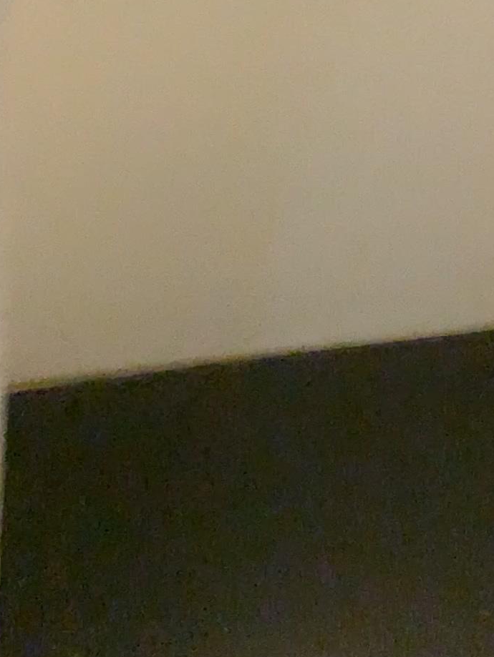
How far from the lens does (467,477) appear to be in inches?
62.7

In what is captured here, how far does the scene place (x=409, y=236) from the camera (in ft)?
5.09

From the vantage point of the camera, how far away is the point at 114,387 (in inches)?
62.4

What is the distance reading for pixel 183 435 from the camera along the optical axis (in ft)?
5.12

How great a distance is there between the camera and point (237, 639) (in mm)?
1381

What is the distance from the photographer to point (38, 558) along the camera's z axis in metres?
1.40

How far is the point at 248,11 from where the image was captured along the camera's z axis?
1187mm

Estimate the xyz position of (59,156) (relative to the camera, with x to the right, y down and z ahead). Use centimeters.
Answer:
(-20, -19, 125)

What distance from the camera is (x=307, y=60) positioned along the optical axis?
126cm

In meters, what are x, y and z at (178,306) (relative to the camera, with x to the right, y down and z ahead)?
(-0.09, -0.03, 1.54)

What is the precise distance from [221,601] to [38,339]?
1.33 feet

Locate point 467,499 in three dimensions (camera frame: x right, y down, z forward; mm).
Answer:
(305, 236, 1568)

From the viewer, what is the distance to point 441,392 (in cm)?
169
